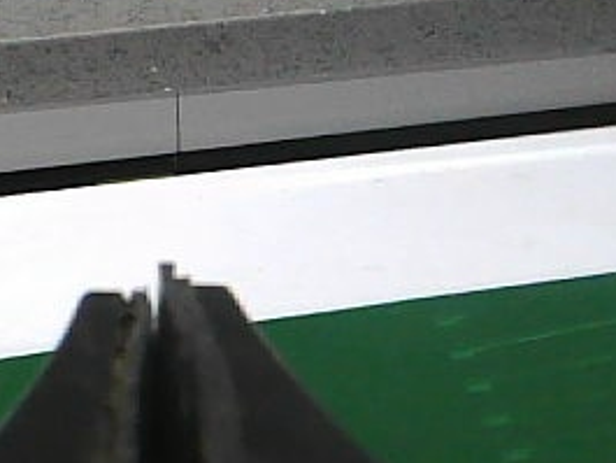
the green belt at (612, 457) z-depth = 40.0 cm.
the point at (61, 94) depth estimate = 57.2 cm.
the point at (108, 33)-to-point at (533, 105) depth gap = 10.6 cm.
the point at (291, 461) z distance from camera = 8.6 cm.
